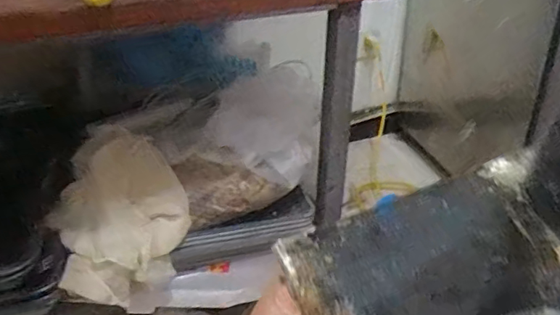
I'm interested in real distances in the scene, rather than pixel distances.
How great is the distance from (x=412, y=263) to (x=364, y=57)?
1.33 meters

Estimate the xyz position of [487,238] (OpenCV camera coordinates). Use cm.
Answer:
(10.8, 4.2, 27.4)

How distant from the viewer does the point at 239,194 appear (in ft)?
2.69

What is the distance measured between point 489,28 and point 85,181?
1.24 meters

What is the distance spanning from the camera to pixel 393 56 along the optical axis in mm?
1579

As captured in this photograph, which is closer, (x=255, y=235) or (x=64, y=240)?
(x=64, y=240)

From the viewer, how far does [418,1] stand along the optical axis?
4.889ft

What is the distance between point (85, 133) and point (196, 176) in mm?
222

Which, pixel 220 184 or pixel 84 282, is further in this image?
pixel 220 184

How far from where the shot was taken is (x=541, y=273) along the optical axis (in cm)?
25.8

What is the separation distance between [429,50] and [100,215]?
115.3 cm

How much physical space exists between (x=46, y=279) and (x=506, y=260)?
628 millimetres

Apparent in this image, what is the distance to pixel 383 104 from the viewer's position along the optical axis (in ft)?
5.30

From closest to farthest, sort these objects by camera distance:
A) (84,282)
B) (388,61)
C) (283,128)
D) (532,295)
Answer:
(532,295)
(84,282)
(283,128)
(388,61)

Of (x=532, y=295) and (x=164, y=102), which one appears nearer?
(x=532, y=295)

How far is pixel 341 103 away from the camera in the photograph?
835 mm

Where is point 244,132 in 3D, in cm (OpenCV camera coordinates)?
(-5.3, -3.7, 79.9)

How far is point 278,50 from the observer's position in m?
1.14

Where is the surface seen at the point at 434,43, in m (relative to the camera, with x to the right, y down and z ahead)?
(0.459, -0.339, 1.572)

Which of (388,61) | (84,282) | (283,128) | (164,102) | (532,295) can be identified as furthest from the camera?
(388,61)

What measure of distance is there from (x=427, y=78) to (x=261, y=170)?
39.14 inches

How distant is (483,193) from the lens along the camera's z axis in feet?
0.96

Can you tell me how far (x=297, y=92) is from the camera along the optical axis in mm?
889
